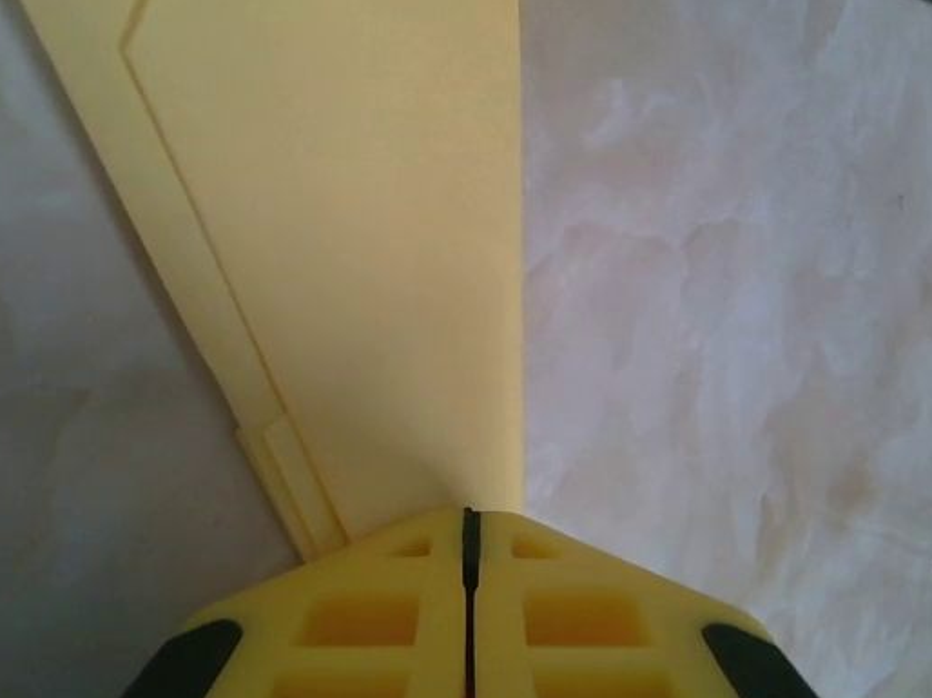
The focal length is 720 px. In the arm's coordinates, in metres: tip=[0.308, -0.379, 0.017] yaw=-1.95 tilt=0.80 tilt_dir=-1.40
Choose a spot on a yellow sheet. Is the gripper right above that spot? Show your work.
Yellow sheet: pixel (278, 28)
Spot straight below the gripper: (454, 540)
Gap right in the image ≈ -0.026 m
Gap up in the image ≈ 0.062 m
Image right, in the arm's axes = (cos(yaw), sin(yaw)) = (cos(-1.95), sin(-1.95)) = (-0.370, -0.929)
Image up, in the arm's axes = (-sin(yaw), cos(yaw)) = (0.929, -0.370)
Move = gap right × image right + gap up × image up = -0.026 × (-0.370, -0.929) + 0.062 × (0.929, -0.370) = (0.067, 0.001) m
New position = tip + move = (0.308, -0.379) + (0.067, 0.001) = (0.375, -0.378) m
Length of the move = √(0.067² + 0.001²) = 0.067 m
Lined up (within 0.02 m)? 0.067 ≥ 0.02, so no
